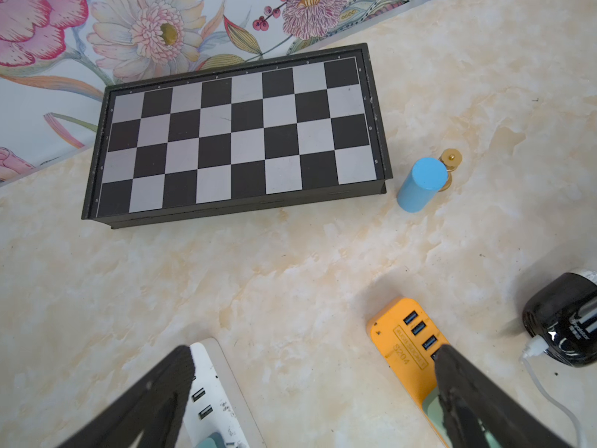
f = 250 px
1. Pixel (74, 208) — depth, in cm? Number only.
32.5
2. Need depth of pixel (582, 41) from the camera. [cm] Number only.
27.4
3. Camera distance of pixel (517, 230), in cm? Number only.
23.5
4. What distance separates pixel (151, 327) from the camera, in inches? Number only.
10.7
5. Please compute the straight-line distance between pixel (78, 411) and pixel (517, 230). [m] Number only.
0.461
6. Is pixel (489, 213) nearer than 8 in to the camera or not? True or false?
false
